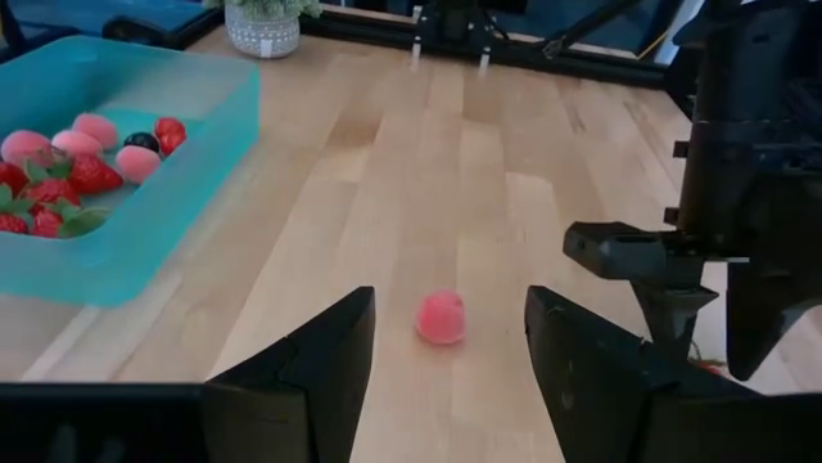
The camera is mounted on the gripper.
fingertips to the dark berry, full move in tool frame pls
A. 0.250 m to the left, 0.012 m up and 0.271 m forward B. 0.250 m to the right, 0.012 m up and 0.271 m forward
A
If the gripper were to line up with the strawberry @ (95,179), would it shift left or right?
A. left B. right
A
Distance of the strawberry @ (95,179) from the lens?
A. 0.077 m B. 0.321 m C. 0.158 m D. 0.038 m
B
